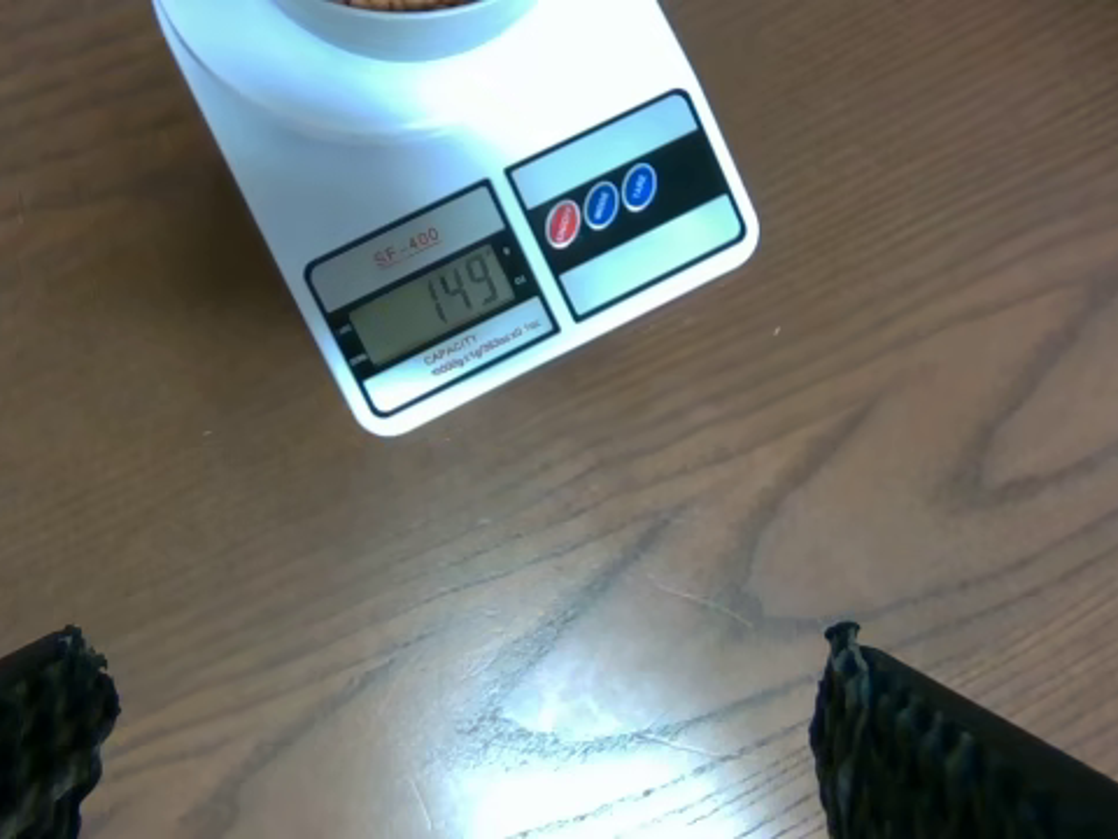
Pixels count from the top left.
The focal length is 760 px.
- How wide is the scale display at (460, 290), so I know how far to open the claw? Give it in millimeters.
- 20 mm.
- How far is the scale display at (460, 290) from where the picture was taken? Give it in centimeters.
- 24.9 cm.
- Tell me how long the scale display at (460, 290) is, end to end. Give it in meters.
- 0.053 m.
